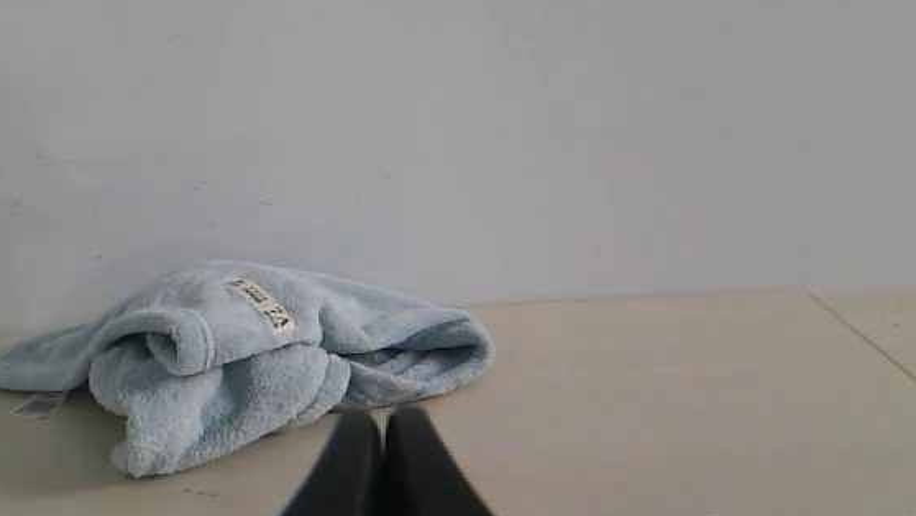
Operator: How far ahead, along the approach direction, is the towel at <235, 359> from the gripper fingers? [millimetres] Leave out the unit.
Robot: 328
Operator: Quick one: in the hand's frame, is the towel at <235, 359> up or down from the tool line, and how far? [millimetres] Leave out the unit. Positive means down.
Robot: 157
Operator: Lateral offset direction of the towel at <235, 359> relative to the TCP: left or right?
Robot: left
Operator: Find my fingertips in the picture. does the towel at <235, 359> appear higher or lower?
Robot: higher
